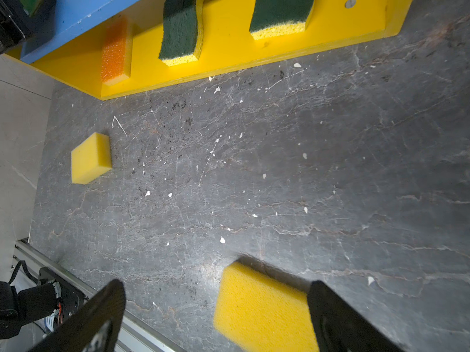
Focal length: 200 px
<question>Assuming grippers parked at each side edge of the image and the closer one picks things up, will the left gripper pick up the orange sponge @ <117, 49>?</question>
<answer>yes</answer>
<question>Scanning upward from the bottom edge of the image, which of the yellow sponge @ <91, 163> or the orange sponge @ <117, 49> do you hit first?</question>
<answer>the yellow sponge</answer>
<question>If the orange sponge @ <117, 49> swapped spots with whatever lies at the centre of the frame, would the centre item head right or left?</question>
<answer>left</answer>
